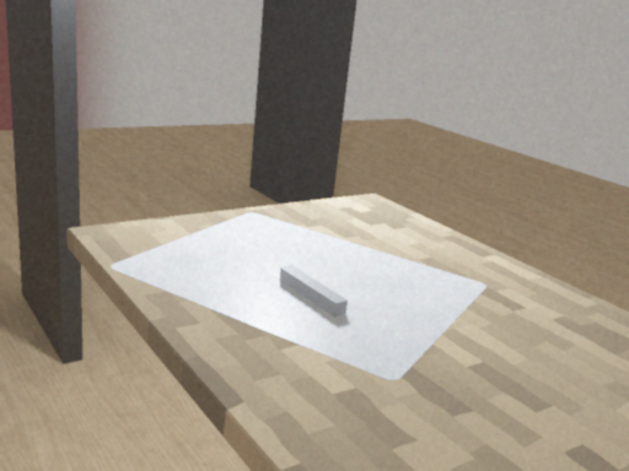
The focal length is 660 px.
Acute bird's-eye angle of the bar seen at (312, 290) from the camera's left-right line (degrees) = 52
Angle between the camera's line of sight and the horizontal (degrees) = 21
